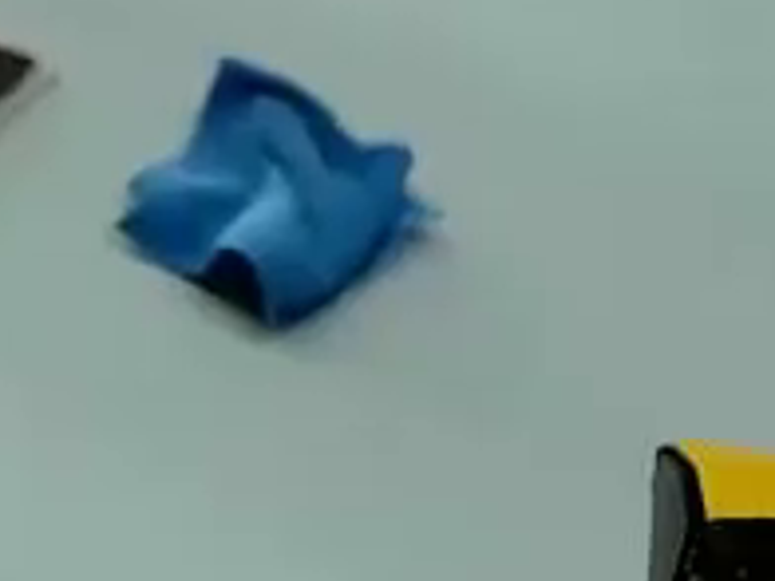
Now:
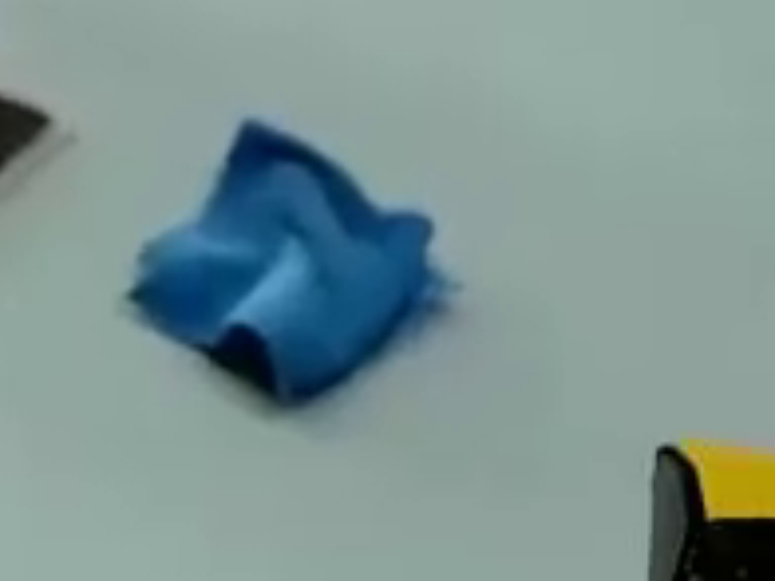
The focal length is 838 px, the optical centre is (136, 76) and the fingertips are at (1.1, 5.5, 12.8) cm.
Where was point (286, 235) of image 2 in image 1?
[269, 165]
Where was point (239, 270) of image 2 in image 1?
[224, 200]
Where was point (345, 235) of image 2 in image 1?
[326, 167]
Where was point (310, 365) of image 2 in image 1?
[297, 288]
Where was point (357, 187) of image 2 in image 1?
[336, 122]
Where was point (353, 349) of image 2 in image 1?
[339, 273]
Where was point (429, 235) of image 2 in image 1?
[408, 165]
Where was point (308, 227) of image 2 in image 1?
[290, 158]
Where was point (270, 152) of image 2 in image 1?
[251, 87]
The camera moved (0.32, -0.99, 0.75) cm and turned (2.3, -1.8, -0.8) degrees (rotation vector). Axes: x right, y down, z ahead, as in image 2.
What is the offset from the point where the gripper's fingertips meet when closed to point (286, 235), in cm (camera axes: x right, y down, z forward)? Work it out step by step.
In image 1: (269, 165)
Lens distortion: too large to triangulate
Estimated depth ≈ 29.5 cm
Right of the camera ≈ 5.4 cm
Down from the camera ≈ 5.7 cm
Offset = (right, down, depth) − fingertips = (5.4, 5.7, 29.5) − (1.1, 5.5, 12.8) = (4.3, 0.2, 16.7) cm
Is that point where the fingertips would close? no
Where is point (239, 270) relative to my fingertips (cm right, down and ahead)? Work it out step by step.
In image 1: (224, 200)
Lens distortion: too large to triangulate
Estimated depth ≈ 28.4 cm
Right of the camera ≈ 3.6 cm
Down from the camera ≈ 6.8 cm
Offset = (right, down, depth) − fingertips = (3.6, 6.8, 28.4) − (1.1, 5.5, 12.8) = (2.5, 1.3, 15.6) cm
Is that point where the fingertips would close? no
